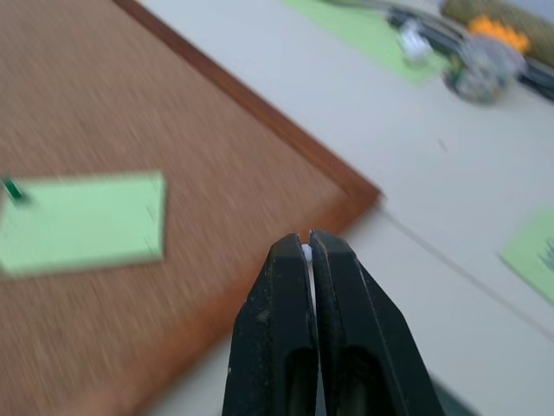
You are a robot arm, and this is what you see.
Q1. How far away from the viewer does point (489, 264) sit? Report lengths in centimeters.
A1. Roughly 22.4 cm from the viewpoint.

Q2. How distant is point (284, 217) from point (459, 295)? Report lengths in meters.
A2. Roughly 0.117 m in a straight line.

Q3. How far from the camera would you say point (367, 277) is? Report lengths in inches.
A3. It's roughly 3.0 in from the lens.

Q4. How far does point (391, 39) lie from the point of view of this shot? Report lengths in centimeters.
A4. Maybe 38.9 cm.

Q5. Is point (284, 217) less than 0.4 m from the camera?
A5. yes

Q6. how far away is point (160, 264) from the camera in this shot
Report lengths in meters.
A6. Depth: 0.167 m.

